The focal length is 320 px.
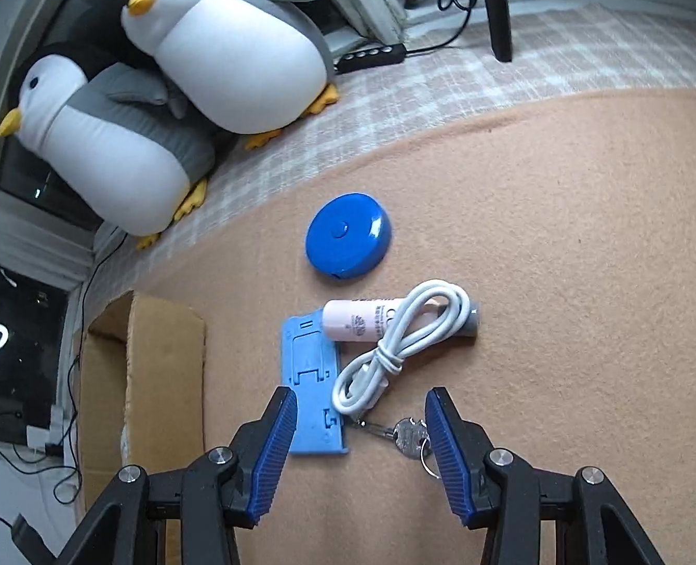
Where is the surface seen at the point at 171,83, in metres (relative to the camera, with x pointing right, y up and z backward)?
(-0.161, 0.186, -0.219)

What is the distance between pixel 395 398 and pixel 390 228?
3.48 inches

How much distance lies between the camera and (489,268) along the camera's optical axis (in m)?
0.139

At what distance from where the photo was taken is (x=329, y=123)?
242mm

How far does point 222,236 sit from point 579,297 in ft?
0.845

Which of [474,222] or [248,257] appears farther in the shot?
[248,257]

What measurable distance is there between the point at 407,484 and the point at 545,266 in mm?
118

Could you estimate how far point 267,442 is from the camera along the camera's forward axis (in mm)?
81

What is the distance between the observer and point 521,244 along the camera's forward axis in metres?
0.134

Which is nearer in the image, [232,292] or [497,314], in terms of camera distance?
[497,314]

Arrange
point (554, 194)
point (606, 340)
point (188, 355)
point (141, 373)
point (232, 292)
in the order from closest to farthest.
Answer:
point (606, 340) → point (554, 194) → point (141, 373) → point (188, 355) → point (232, 292)

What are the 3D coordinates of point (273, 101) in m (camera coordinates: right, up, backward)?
(-0.062, 0.150, -0.229)

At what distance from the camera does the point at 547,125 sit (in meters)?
0.144

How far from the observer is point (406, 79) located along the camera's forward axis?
217mm

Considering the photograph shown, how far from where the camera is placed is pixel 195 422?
0.189 metres

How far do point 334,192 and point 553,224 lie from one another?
0.134m

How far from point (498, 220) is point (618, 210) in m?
0.065

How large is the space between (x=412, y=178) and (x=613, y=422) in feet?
0.535

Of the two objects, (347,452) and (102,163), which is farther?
(102,163)

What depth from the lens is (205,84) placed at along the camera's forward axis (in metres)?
0.206

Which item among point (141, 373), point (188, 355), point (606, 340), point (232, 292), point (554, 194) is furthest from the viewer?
point (232, 292)

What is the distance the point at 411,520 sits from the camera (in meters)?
0.115

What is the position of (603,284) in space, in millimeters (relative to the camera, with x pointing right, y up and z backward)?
(112, 2, -108)
